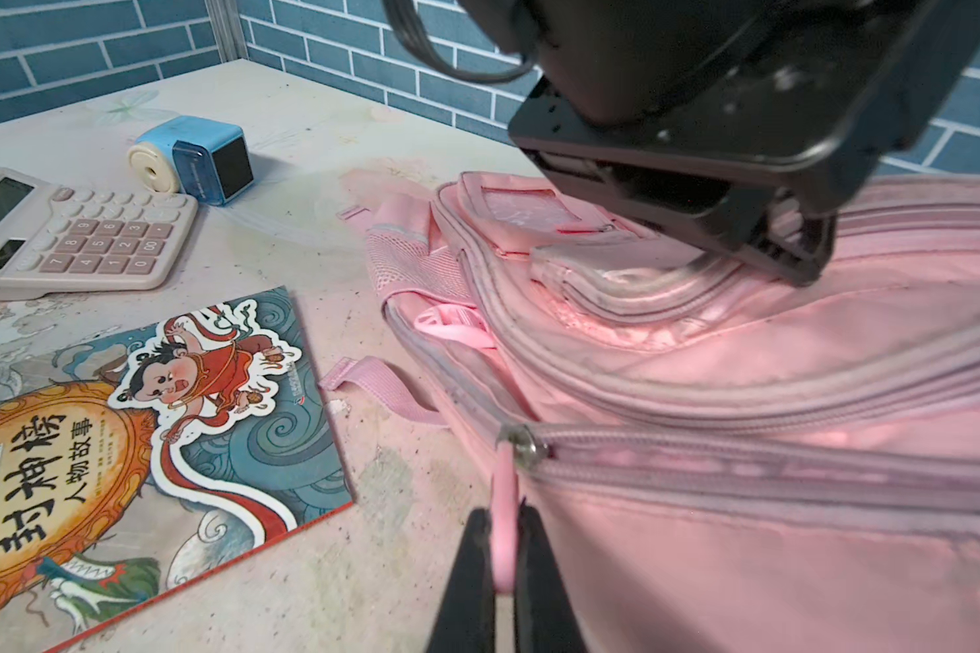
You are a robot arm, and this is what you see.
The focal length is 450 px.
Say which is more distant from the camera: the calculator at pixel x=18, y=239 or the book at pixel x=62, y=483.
calculator
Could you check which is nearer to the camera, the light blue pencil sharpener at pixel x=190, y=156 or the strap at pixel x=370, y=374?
strap
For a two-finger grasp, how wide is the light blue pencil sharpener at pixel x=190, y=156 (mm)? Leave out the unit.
69
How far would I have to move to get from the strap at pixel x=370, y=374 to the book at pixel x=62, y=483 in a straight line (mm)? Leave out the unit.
165
